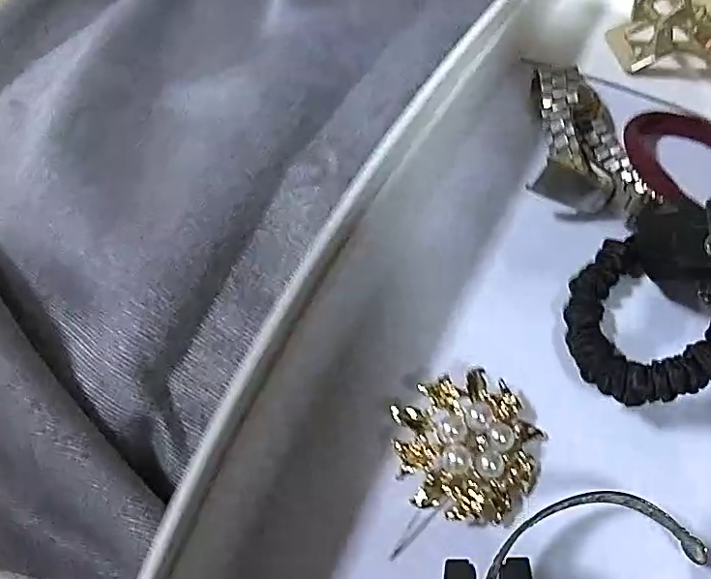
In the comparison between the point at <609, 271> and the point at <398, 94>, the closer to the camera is the point at <609, 271>.
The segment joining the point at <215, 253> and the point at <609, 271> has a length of 11.5 centimeters.
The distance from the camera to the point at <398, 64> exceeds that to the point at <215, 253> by 3.4 centimeters.
